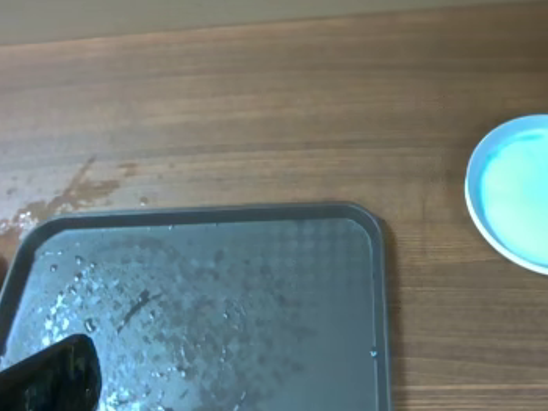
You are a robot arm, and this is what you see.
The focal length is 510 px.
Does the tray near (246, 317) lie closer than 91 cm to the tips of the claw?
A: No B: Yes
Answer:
B: Yes
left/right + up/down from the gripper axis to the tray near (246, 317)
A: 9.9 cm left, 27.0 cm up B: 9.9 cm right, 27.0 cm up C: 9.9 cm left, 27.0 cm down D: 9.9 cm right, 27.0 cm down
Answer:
C: 9.9 cm left, 27.0 cm down
